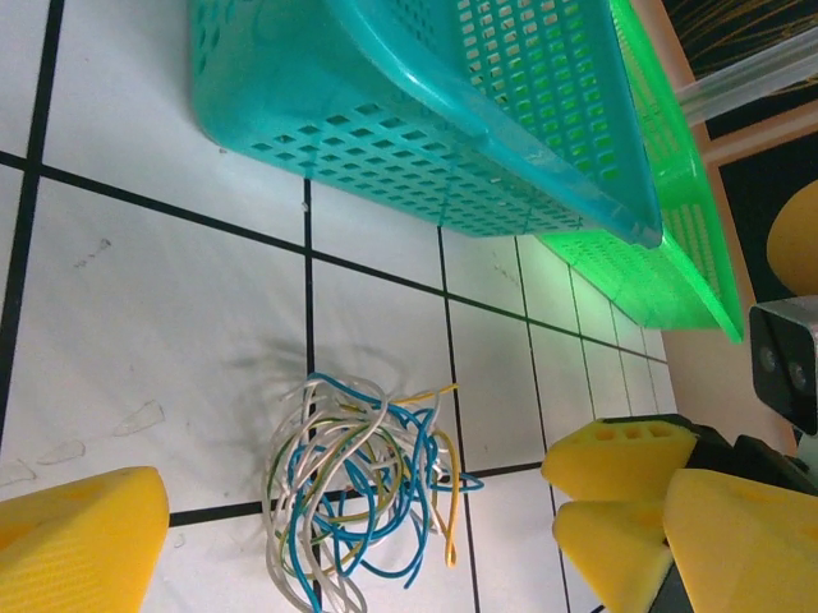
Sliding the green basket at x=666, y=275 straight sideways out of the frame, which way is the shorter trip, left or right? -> Right.
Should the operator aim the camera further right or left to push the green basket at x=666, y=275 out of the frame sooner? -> Left.
